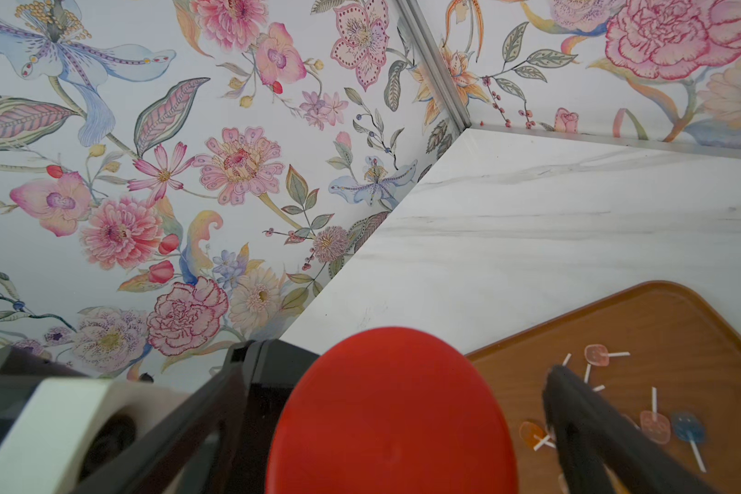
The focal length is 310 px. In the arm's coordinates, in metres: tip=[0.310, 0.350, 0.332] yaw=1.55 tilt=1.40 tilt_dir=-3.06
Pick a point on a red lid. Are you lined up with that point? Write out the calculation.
Red lid: at (393, 426)
Spot straight below the gripper: (396, 388)
Error right in the picture ~ 0.005 m
Error up in the picture ~ -0.013 m
Picture right, in the arm's axes = (cos(yaw), sin(yaw)) = (cos(1.55), sin(1.55)) = (0.021, 1.000)
Picture up, in the arm's axes = (-sin(yaw), cos(yaw)) = (-1.000, 0.021)
Move = error right * picture right + error up * picture up = 0.005 * (0.021, 1.000) + (-0.013) * (-1.000, 0.021) = (0.013, 0.005) m
New position = tip + move = (0.310, 0.350) + (0.013, 0.005) = (0.323, 0.355) m
Distance to move = sqrt(0.013**2 + 0.005**2) = 0.014 m
Lined up (within 0.02 m)? 0.014 < 0.02, so yes
